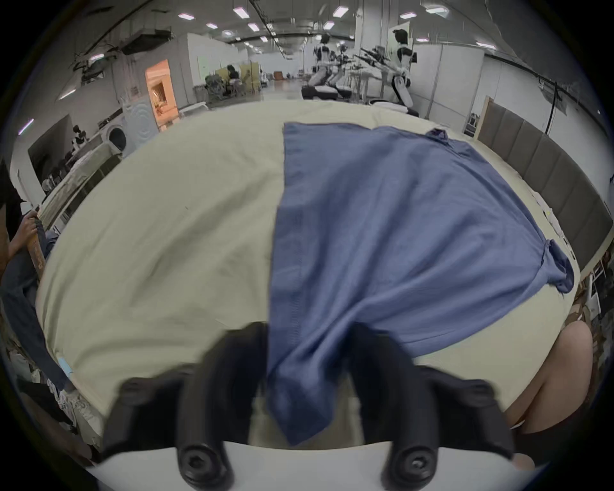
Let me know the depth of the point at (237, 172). about 0.231 metres
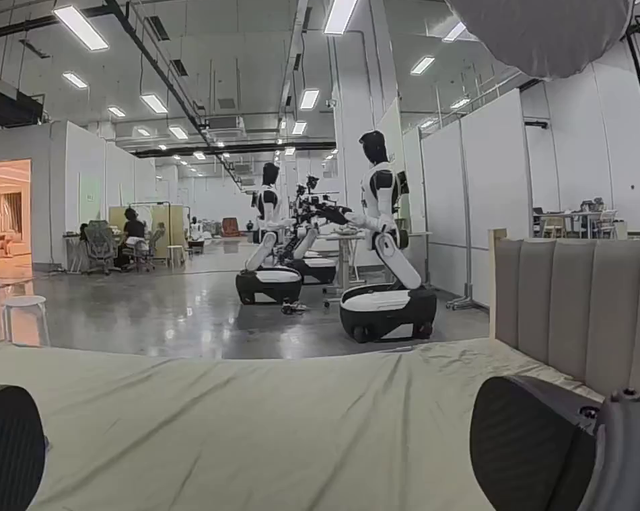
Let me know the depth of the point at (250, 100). about 8.810 metres
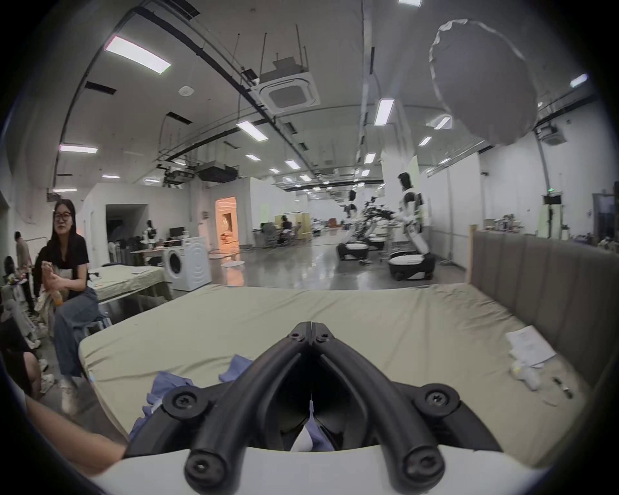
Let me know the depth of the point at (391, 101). about 2.865 metres
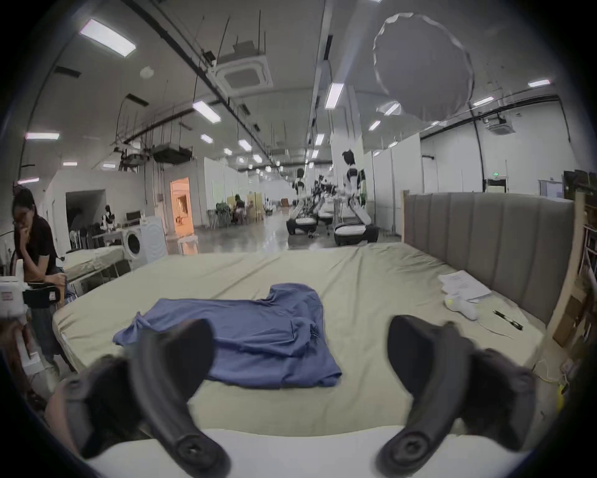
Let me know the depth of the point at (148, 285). about 0.698 metres
